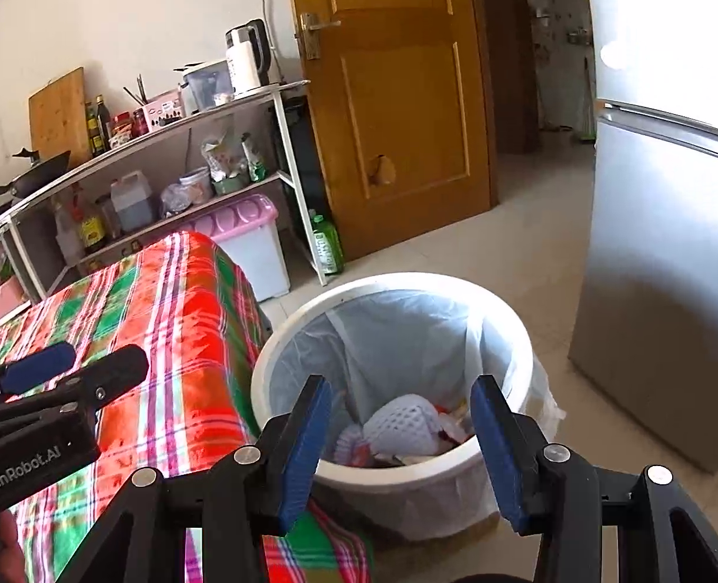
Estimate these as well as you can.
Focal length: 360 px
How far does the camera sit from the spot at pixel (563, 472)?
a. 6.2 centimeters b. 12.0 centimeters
a
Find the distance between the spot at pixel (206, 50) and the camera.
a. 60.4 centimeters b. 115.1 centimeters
b
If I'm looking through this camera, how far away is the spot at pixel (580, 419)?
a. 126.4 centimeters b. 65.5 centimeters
b
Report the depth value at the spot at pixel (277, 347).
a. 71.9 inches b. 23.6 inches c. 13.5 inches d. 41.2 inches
c
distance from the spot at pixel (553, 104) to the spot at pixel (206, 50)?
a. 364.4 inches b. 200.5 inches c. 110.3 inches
c
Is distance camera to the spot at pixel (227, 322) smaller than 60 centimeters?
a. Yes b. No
a
